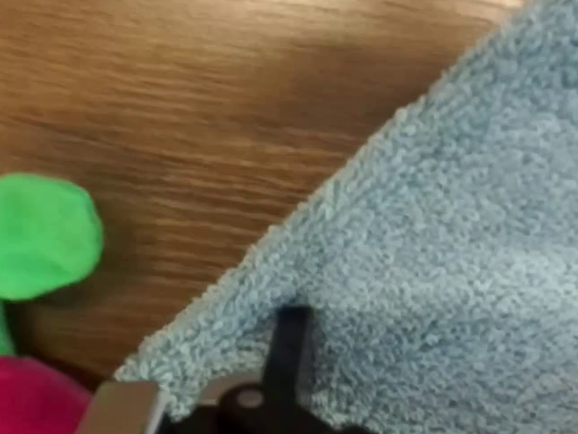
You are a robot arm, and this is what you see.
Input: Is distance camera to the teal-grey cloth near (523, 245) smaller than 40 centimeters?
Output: Yes
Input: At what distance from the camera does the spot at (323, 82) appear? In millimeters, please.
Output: 169 millimeters
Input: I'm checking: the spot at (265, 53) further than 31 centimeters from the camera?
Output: No
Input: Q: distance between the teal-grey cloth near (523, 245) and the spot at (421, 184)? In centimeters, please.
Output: 3.0 centimeters
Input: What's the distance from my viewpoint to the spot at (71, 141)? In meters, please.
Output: 0.180 meters
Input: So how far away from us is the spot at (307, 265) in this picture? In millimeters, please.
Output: 162 millimeters
